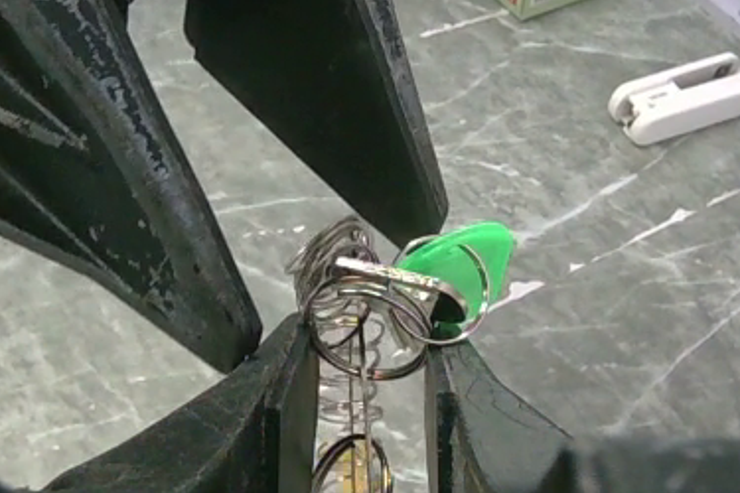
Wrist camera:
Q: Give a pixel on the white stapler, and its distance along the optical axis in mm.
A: column 687, row 99, 510 mm
